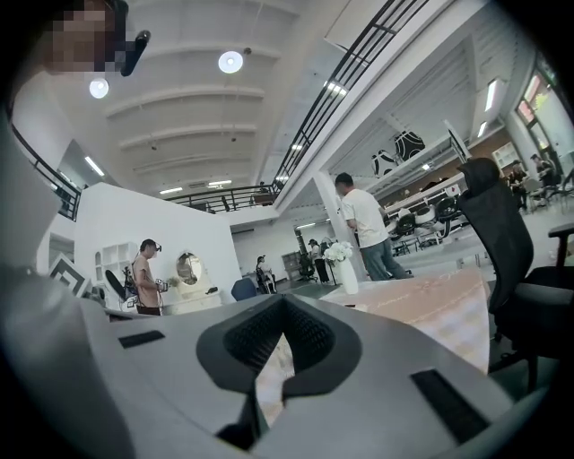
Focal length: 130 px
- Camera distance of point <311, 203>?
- 519.1 cm
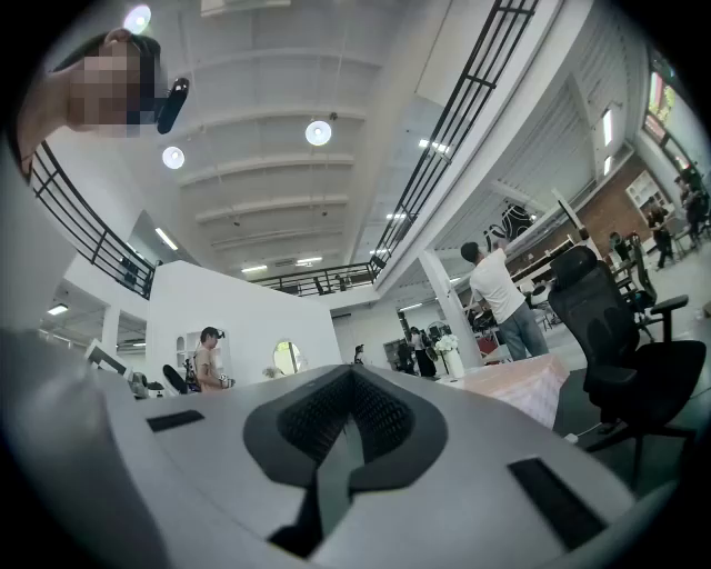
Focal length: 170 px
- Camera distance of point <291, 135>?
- 368.3 cm
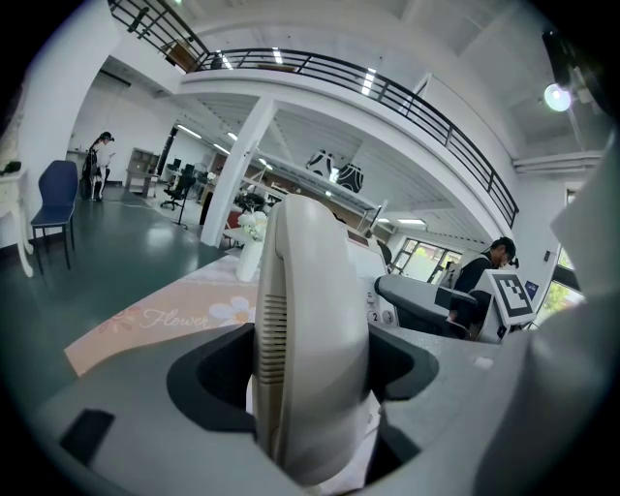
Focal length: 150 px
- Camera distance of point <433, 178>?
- 151.1 cm
